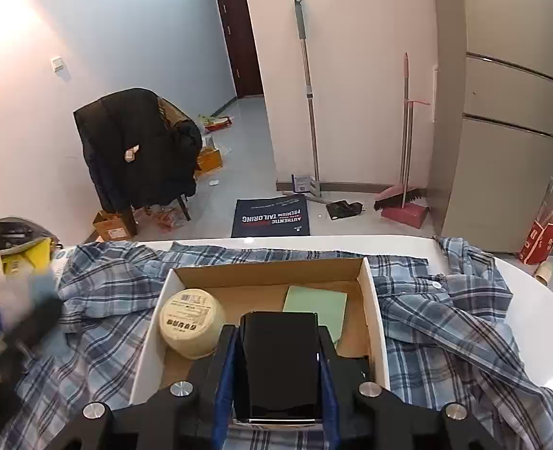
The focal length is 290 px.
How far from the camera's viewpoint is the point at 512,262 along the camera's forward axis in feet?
3.891

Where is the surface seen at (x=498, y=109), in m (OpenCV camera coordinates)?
(0.859, -0.479, 0.837)

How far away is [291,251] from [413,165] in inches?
56.84

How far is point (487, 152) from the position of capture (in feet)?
3.155

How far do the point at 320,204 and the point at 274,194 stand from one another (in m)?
0.332

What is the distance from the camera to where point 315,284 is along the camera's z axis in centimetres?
35.2

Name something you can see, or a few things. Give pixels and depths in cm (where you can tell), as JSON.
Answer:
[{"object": "pale green pouch", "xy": [318, 305]}, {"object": "open cardboard box", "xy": [370, 307], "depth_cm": 29.0}, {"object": "round cream tin", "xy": [191, 324], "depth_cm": 27.8}, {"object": "plaid cloth", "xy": [454, 345], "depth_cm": 22.8}, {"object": "glossy black box", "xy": [278, 365], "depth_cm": 9.4}]

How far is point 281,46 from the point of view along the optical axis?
135.6cm

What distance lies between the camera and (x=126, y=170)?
1379 mm

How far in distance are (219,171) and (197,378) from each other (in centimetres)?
231.0

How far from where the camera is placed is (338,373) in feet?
0.260

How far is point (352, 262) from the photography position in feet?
1.084

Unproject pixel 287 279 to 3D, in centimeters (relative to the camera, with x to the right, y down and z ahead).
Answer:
(1.3, 6.6, 35.4)

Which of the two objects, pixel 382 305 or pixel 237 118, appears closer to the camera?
pixel 382 305

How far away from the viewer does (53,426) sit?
220 millimetres

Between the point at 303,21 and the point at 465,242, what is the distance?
139.7 cm

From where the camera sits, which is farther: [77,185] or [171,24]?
[171,24]

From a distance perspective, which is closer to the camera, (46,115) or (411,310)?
(411,310)
